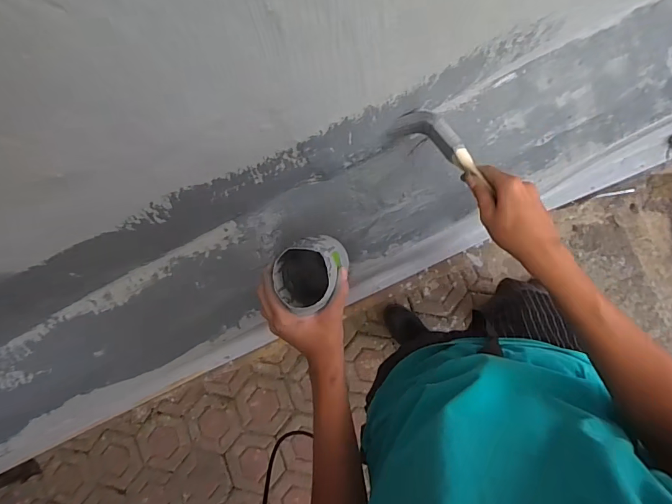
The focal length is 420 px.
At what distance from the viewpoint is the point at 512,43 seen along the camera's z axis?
18.34 inches

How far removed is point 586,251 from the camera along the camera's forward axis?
1382mm

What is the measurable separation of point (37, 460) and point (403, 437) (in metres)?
1.997

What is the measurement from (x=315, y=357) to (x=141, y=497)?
1.625m

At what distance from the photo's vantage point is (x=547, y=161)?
1.921ft

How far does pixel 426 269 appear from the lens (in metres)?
1.442

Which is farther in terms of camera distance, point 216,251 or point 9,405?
point 9,405

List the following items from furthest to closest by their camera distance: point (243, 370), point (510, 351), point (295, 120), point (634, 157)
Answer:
1. point (243, 370)
2. point (634, 157)
3. point (510, 351)
4. point (295, 120)

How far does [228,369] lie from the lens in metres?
1.558

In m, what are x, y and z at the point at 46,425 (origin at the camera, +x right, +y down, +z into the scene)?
(-0.494, 0.296, 0.709)

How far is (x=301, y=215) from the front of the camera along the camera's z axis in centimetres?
60.6

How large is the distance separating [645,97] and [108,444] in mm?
2046

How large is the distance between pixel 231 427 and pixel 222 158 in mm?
1448

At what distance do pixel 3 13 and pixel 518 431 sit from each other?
444 millimetres

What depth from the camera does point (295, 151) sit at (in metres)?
0.453

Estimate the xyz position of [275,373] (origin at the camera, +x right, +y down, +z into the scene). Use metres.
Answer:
(-0.220, 0.443, 1.508)

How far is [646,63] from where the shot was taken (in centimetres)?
57.0

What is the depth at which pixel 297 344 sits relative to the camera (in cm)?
48.8

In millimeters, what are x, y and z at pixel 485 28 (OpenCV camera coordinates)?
(145, -217, 403)

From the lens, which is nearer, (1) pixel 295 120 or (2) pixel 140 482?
(1) pixel 295 120

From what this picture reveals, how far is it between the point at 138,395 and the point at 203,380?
13.90 inches

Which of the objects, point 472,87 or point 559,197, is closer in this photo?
point 472,87

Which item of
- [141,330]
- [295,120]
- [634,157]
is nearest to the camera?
[295,120]
